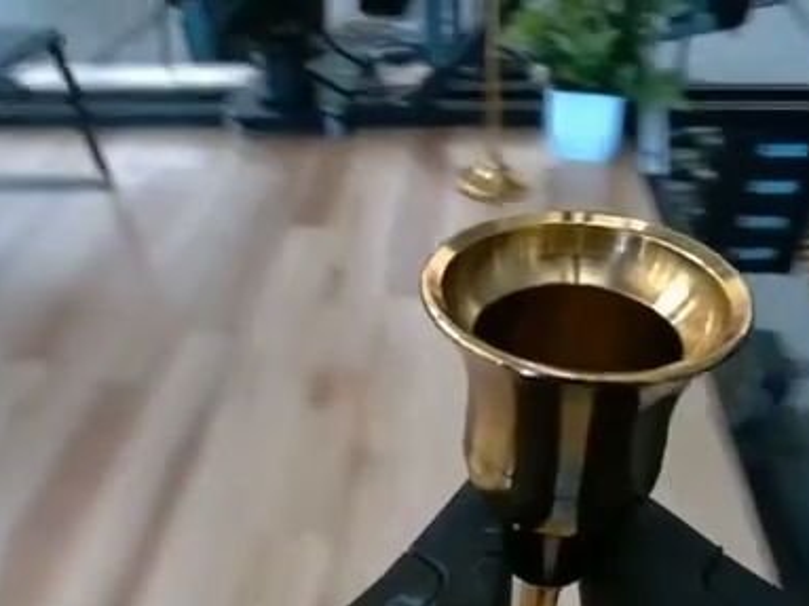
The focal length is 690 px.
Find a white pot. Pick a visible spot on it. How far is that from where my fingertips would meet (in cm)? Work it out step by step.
Where the fingertips would meet: at (537, 506), depth ≈ 11.0 cm
White pot: at (584, 115), depth ≈ 67.4 cm
Ahead = object depth − fingertip depth = 67.4 − 11.0 = 56.4 cm
Right of the fingertips ≈ 9.9 cm
Down from the fingertips ≈ -28.7 cm
Distance = √(ahead² + right² + down²) = √(56.4² + 9.9² + (-28.7)²) = 64.1 cm
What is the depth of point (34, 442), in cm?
44.7
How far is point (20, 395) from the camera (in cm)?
48.2
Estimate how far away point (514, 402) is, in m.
0.074
